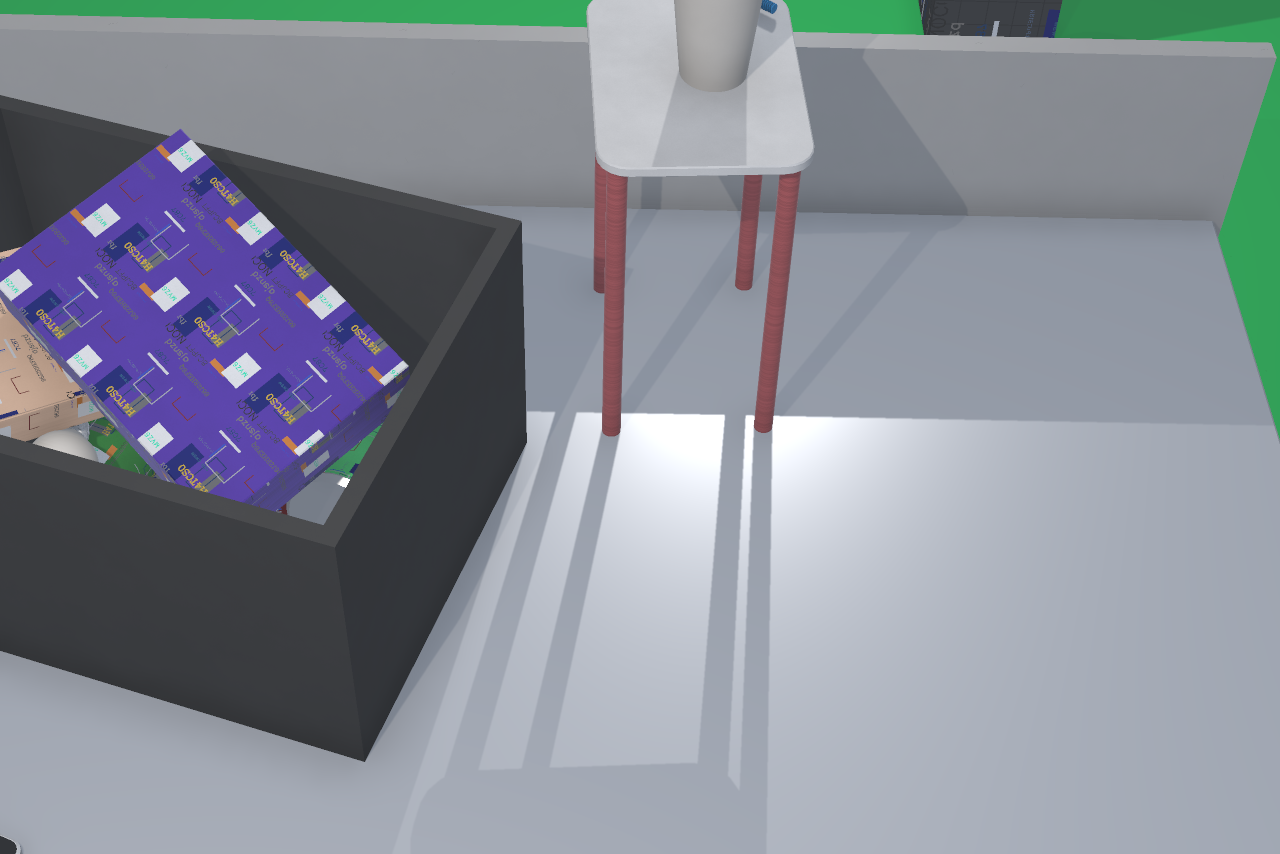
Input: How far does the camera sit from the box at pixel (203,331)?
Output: 1.20 m
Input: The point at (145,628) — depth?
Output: 1.23 m
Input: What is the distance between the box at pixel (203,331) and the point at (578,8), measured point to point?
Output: 1.90 m
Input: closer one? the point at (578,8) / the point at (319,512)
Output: the point at (319,512)
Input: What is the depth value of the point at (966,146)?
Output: 1.60 m
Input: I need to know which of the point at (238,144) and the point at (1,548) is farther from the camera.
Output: the point at (238,144)
